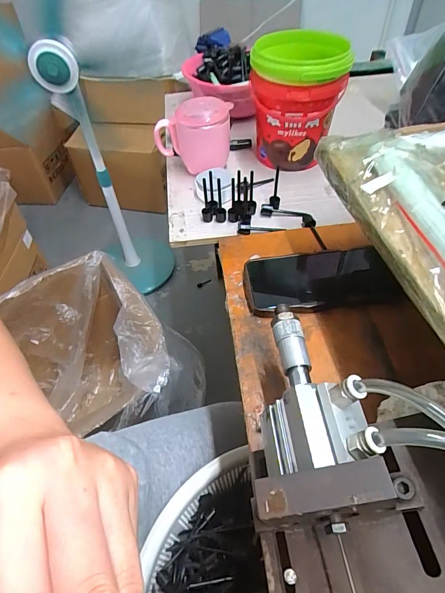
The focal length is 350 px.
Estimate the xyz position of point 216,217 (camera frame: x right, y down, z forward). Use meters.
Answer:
(-0.008, -0.108, 0.481)

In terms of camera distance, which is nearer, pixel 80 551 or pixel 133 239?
pixel 80 551

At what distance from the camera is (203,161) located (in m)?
0.564

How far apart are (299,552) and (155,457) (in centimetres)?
25.9

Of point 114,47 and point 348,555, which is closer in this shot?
point 348,555

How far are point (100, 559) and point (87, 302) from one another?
811 millimetres

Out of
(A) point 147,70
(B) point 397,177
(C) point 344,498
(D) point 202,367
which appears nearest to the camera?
(C) point 344,498

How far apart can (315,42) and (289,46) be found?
4.1 cm

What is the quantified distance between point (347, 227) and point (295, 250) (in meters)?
0.089

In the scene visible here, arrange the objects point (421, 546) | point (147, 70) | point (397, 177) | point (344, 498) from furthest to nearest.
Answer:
1. point (147, 70)
2. point (397, 177)
3. point (421, 546)
4. point (344, 498)

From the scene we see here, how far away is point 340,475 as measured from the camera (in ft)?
0.603

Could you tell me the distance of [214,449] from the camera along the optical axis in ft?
1.619

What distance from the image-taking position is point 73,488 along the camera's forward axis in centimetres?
12.5

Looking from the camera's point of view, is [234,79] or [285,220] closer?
[285,220]

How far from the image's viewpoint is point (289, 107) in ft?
1.567

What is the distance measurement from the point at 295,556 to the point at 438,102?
0.462 metres

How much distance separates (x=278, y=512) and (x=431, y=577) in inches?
4.03

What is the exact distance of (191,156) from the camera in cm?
56.1

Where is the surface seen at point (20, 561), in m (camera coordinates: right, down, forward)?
(-0.062, 0.082, 0.109)

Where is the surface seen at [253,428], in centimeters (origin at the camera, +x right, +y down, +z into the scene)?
(2.7, 11.5, 30.5)

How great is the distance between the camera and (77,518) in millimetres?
119

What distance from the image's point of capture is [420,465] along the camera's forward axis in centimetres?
23.4

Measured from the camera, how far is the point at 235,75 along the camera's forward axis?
2.078ft
